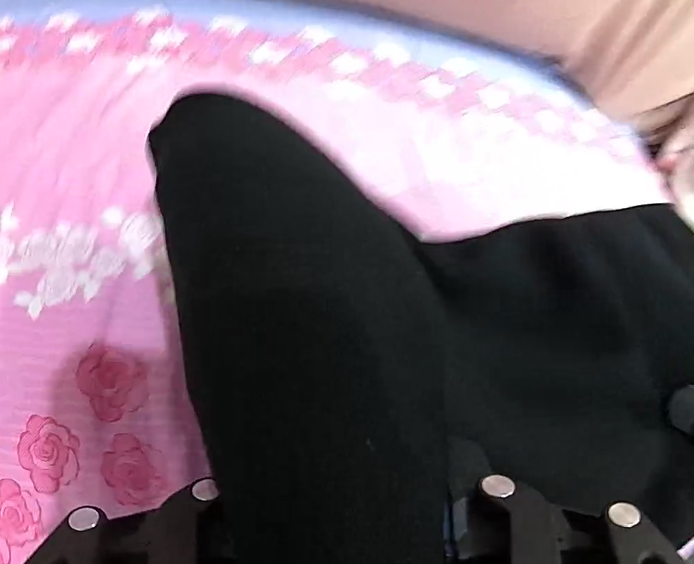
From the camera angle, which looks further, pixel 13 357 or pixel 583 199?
pixel 583 199

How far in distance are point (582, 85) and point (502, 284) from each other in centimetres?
61.6

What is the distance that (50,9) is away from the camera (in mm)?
335

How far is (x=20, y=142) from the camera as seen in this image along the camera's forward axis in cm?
22.9

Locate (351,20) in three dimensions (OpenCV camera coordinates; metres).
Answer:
(0.005, -0.347, 0.493)

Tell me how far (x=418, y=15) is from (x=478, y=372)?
0.501m

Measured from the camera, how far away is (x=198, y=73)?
1.098 ft

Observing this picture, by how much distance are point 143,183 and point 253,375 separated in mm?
212

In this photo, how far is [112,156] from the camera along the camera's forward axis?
25.0 cm

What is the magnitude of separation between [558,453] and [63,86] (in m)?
0.415

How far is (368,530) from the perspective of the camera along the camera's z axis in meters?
0.064

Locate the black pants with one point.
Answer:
(328, 345)

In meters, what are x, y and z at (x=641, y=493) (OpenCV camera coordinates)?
(0.119, 0.084, 0.127)

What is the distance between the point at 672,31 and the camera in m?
0.438

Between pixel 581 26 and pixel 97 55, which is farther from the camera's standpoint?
pixel 581 26

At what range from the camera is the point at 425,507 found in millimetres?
70

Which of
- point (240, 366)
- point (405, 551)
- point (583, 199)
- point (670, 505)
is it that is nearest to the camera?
point (405, 551)

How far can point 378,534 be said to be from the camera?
0.064 metres
